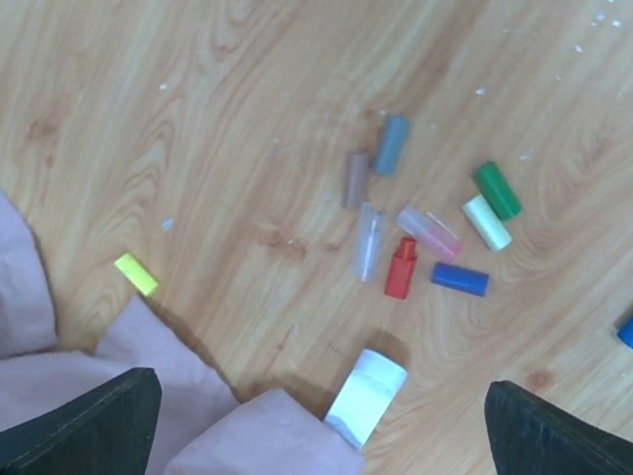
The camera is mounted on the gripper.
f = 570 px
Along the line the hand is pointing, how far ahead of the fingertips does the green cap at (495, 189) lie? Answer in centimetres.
15.7
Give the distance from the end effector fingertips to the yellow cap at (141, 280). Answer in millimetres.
262
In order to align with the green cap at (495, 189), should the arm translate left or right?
right
